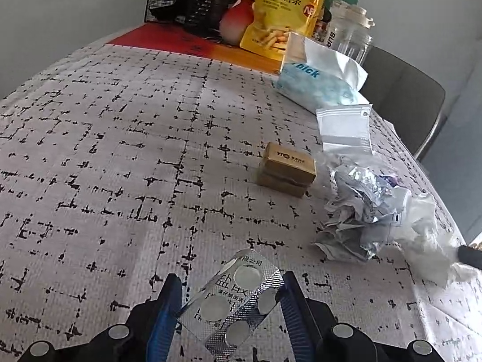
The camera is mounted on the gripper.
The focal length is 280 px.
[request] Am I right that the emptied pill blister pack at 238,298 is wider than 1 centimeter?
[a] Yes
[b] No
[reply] [a]
